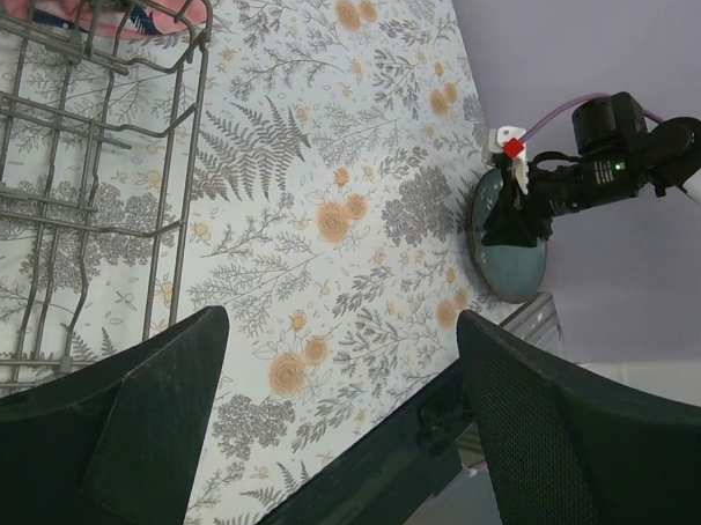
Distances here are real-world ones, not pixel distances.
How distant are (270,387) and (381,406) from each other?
152 millimetres

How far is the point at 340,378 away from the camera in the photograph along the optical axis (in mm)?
493

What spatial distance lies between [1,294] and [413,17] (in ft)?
1.962

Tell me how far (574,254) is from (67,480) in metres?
0.809

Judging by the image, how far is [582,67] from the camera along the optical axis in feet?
2.142

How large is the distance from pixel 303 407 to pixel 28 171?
31.5 centimetres

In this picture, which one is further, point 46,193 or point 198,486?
point 198,486

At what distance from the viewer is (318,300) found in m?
0.484

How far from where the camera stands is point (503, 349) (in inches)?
4.15

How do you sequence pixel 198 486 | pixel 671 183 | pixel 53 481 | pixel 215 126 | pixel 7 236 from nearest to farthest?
pixel 53 481 → pixel 7 236 → pixel 198 486 → pixel 215 126 → pixel 671 183

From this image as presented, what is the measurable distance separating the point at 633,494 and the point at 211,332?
106 mm

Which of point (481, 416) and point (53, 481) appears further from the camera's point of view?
point (481, 416)

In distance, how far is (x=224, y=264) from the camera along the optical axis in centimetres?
41.9

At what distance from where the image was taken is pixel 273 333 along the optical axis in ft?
1.459

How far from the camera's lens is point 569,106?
26.49 inches

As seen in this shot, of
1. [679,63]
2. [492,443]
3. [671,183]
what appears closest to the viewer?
[492,443]

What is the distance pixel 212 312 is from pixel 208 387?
22mm

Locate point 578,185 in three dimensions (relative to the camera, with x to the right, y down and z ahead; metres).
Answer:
(0.266, -0.089, 0.530)

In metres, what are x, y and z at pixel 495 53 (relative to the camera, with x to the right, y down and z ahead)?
(0.233, -0.335, 0.727)

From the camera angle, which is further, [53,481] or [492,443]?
[492,443]

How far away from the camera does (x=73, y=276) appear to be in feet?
1.107

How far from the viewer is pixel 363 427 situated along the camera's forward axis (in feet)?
1.662

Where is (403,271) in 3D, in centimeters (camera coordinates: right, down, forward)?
(6.6, 1.1, 57.5)
